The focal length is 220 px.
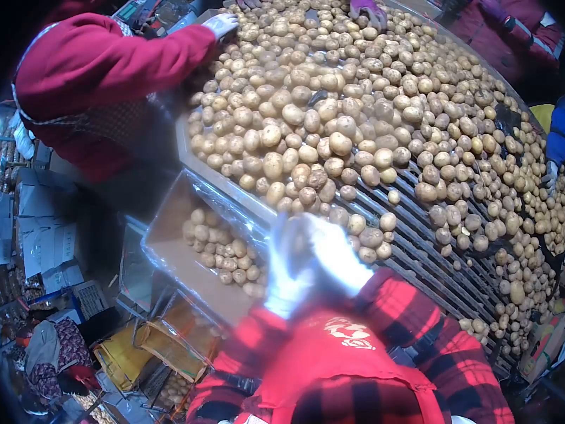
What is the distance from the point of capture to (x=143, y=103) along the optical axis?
1.592 ft

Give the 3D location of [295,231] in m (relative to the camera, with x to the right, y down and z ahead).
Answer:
(0.020, 0.031, 0.339)

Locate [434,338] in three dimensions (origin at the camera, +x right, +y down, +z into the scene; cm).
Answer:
(23.9, 19.5, 23.8)

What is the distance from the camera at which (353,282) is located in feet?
0.966

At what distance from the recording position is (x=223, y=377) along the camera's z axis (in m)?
0.296

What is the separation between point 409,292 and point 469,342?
0.138 m

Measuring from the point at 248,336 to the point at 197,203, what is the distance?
0.509 m

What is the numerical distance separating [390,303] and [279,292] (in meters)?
0.177

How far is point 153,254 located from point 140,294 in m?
0.381

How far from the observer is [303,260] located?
33.4 centimetres

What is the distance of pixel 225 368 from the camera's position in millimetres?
304

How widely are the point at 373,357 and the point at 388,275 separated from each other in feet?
0.461

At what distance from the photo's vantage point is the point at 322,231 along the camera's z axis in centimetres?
33.4

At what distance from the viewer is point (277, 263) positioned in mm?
344

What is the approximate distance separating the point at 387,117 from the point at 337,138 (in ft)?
0.519

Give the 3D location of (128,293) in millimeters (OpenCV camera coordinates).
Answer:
(-626, 301, 665)

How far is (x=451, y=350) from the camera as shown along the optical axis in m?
0.195

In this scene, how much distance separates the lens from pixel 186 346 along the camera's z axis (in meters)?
0.618
